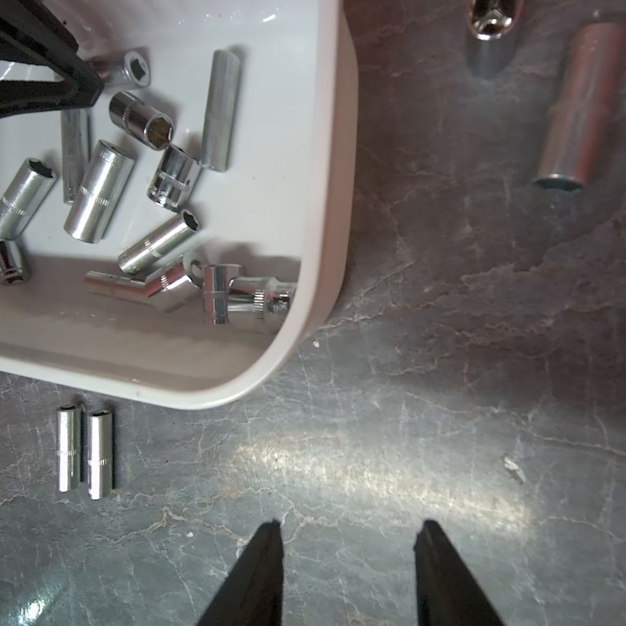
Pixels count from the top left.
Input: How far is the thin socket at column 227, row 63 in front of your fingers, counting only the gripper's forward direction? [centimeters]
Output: 14.7cm or so.
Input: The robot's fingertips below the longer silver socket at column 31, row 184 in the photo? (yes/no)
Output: Yes.
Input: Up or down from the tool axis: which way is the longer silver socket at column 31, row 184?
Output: Shift up.
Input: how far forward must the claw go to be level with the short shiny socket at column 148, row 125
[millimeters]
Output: Looks like 140mm.
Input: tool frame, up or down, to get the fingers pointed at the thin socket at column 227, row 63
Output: The gripper should go up.
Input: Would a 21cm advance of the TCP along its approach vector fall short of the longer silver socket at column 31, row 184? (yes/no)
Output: No
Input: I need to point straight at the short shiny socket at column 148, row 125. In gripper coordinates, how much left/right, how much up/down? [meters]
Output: It's 0.095m to the left and 0.089m up.
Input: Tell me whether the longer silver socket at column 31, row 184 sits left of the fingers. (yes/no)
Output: Yes
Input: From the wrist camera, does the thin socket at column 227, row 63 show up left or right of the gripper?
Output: Left, that's it.
